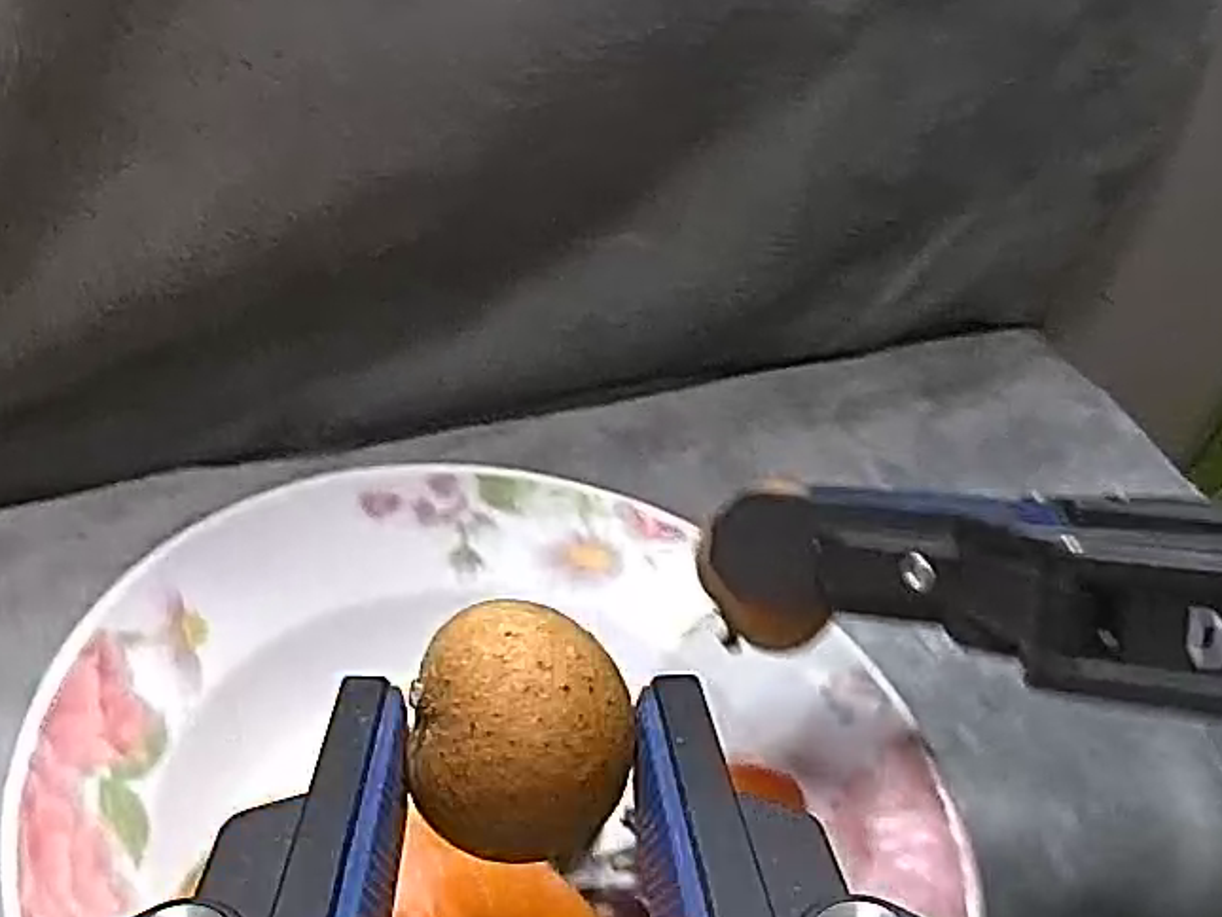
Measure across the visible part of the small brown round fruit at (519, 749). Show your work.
Actual size ≈ 2.9 cm
Endpoints: (513, 860), (528, 602)
Size in the image = √((528 − 513)² + (860 − 602)²) = 258 px
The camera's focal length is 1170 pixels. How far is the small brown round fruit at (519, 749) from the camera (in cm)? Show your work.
Distance from the camera = focal length × actual size ÷ size in the image = 1170 × 2.9 ÷ 258 = 13.2 cm
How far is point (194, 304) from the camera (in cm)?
24.5
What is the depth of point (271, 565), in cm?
23.2
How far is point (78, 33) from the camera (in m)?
0.190
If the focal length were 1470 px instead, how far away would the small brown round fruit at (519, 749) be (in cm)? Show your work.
Distance from the camera = focal length × actual size ÷ size in the image = 1470 × 2.9 ÷ 258 = 16.5 cm
